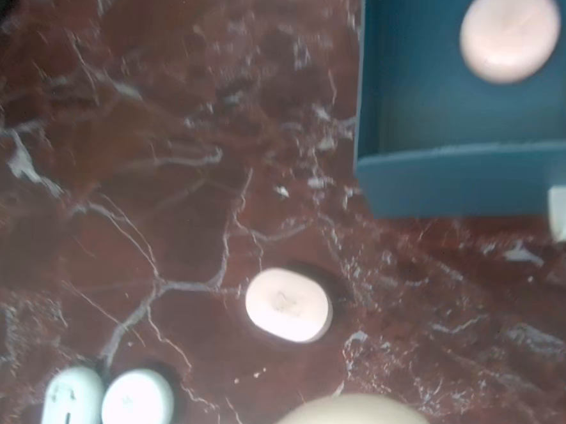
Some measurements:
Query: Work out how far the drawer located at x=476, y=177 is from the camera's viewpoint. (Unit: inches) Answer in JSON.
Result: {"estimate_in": 7.1}
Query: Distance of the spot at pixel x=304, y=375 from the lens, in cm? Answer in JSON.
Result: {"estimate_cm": 29.1}
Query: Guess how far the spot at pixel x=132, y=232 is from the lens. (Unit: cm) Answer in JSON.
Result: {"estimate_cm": 37.5}
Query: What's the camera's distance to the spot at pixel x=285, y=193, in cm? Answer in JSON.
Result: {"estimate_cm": 34.4}
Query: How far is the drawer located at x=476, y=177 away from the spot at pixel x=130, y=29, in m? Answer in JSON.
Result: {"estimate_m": 0.376}
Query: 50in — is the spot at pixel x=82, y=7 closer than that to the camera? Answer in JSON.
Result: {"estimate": true}
